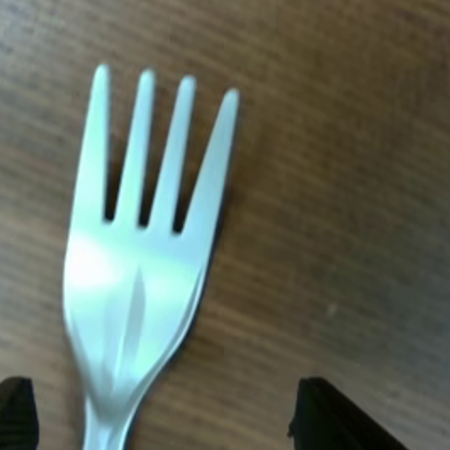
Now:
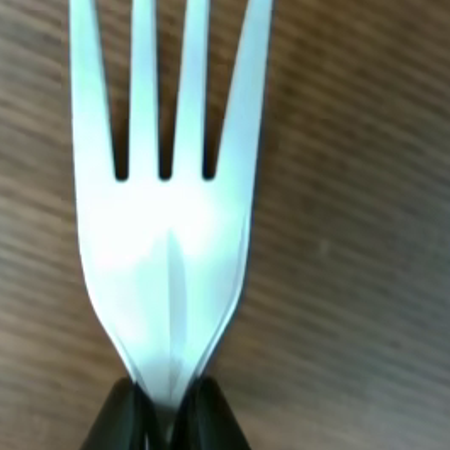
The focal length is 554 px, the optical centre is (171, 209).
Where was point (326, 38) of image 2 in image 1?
[332, 142]
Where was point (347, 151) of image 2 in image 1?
[349, 230]
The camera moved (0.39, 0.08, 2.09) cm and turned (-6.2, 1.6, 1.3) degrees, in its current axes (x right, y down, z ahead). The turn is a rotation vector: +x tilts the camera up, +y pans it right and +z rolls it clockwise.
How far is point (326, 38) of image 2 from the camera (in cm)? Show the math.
Match in image 1: (332, 142)
Lens distortion: small
Corrected for the turn = (332, 142) rotated by (6.2, -1.6, -1.3) degrees = (316, 77)
Parallax in y = 77 - 38 = 39 px
Pixels from centre = 77 - 209 = -132 px
Depth = (focal length * move down - pixels from centre * move ahead) / parallax = (554 * 0.08 - (-132) * 2.09) / 39 = (44.32 - (-275.88)) / 39 = 320.2 / 39 = 8.2 cm
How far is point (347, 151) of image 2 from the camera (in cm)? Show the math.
Match in image 1: (349, 230)
Lens distortion: small
Corrected for the turn = (349, 230) rotated by (6.2, -1.6, -1.3) degrees = (332, 166)
Parallax in x = 332 - 347 = -15 px
Pixels from centre = 332 - 171 = 161 px
Depth = (focal length * move right - pixels from centre * move ahead) / parallax = (554 * 0.39 - 161 * 2.09) / (-15) = (216.06 - 336.49) / (-15) = -120.43 / (-15) = 8.0 cm
